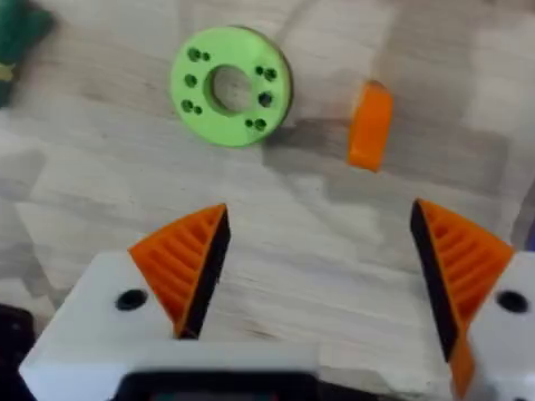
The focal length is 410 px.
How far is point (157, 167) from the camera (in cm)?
35.3
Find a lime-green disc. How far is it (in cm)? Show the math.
Position in the image: (224, 46)
Endpoints: (171, 86), (290, 86)
Size in pixels = 290 - 171 = 119 px
Real size ~ 9.0 cm
Depth = focal length * real size / size in pixels = 410 * 9.0 / 119 = 31.0 cm
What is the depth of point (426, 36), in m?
0.296
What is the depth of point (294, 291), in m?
0.390
